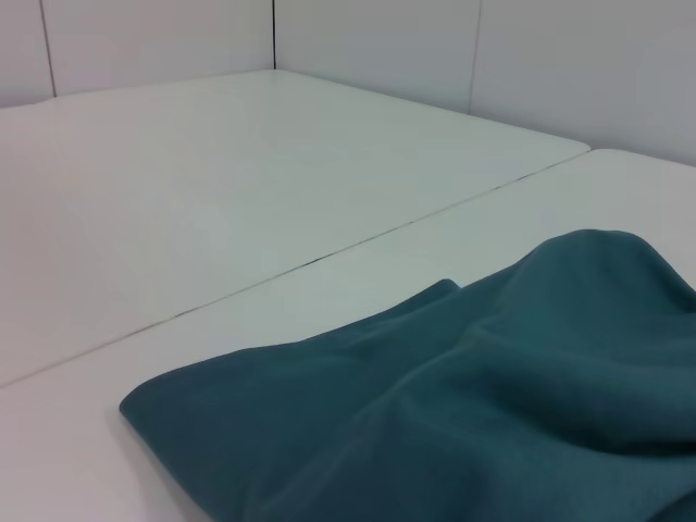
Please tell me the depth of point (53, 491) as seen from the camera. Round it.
11 in

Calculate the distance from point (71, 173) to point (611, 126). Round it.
24 in

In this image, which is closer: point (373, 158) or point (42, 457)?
point (42, 457)

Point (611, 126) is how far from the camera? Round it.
31 in

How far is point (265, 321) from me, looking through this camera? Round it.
16 in

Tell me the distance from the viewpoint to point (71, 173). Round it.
26 in

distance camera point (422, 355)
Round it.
15 in

